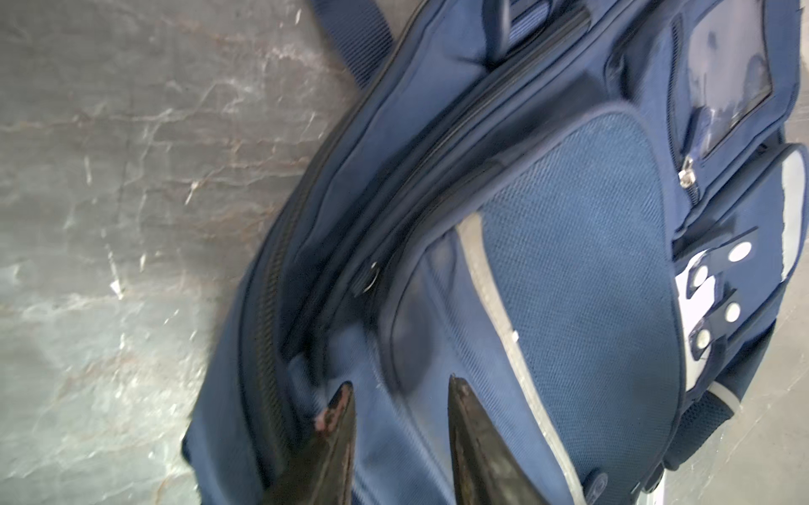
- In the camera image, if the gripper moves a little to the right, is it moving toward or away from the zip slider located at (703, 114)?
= toward
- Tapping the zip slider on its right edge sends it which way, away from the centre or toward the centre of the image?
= toward the centre
